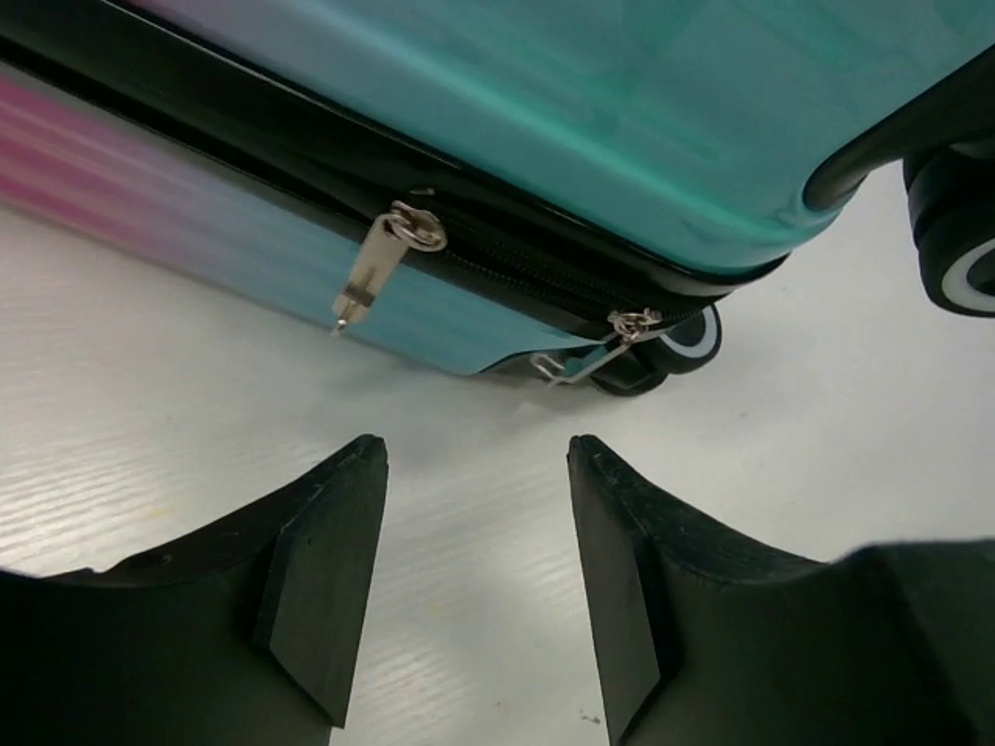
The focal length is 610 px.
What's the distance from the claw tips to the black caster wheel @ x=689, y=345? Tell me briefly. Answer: The gap from the gripper tips to the black caster wheel @ x=689, y=345 is around 6.1 in.
